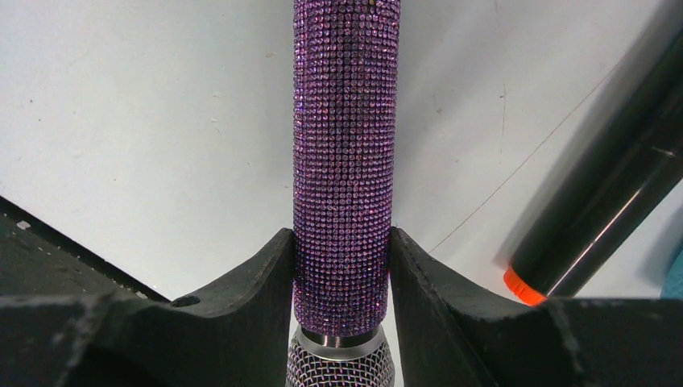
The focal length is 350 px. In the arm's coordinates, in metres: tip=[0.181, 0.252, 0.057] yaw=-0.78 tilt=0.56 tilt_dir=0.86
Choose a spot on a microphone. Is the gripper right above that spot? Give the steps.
Microphone: at (345, 28)
Going straight down, the gripper lands at: (343, 234)
Gap right in the image ≈ 0.000 m
Gap up in the image ≈ 0.079 m
Image right, in the arm's axes = (cos(yaw), sin(yaw)) = (cos(-0.78), sin(-0.78)) = (0.711, -0.703)
Image up, in the arm's axes = (-sin(yaw), cos(yaw)) = (0.703, 0.711)
Move = gap right * image right + gap up * image up = 0.000 * (0.711, -0.703) + 0.079 * (0.703, 0.711) = (0.056, 0.056) m
Target = tip + move = (0.181, 0.252) + (0.056, 0.056) = (0.237, 0.308) m
Length of the move = sqrt(0.056^2 + 0.056^2) = 0.079 m
Lined up (within 0.02 m)? 0.079 >= 0.02, so no
